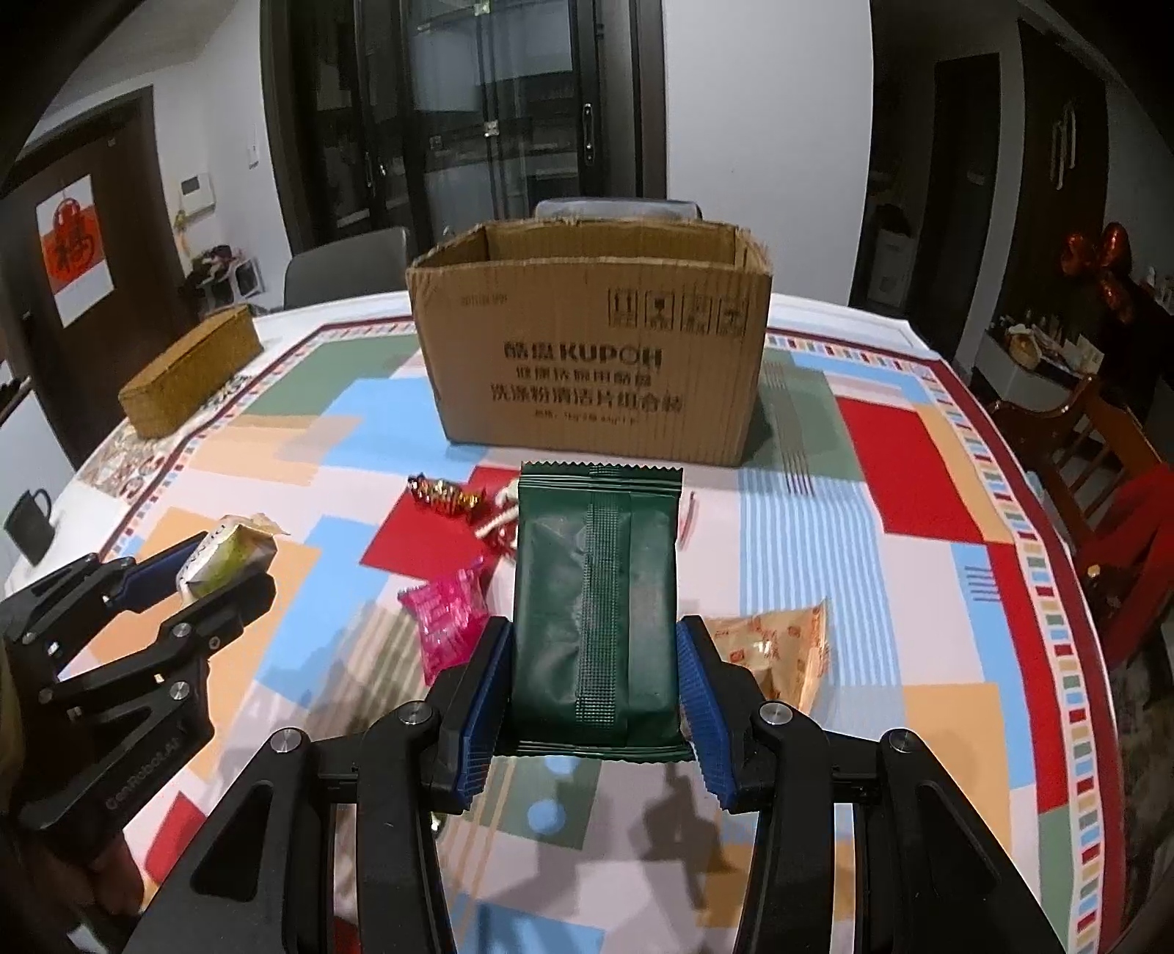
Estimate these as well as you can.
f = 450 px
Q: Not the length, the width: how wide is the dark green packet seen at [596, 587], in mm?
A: Roughly 42 millimetres
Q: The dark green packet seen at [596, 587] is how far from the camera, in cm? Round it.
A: Roughly 12 centimetres
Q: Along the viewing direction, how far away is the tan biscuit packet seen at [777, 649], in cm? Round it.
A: Roughly 18 centimetres
